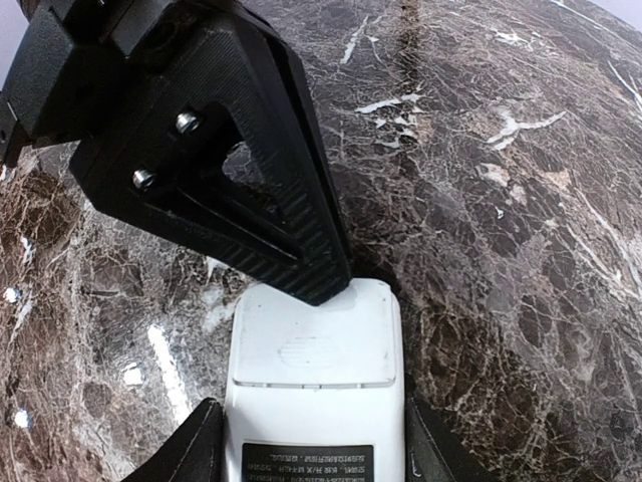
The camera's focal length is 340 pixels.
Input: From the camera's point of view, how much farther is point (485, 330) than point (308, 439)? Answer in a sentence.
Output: Point (485, 330) is 0.025 meters farther back.
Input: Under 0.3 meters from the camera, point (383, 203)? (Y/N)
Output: Y
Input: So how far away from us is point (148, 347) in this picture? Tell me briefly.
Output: 0.124 meters from the camera.
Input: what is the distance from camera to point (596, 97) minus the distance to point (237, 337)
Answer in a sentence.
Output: Point (596, 97) is farther by 0.060 meters.
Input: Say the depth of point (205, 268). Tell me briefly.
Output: 0.139 meters.
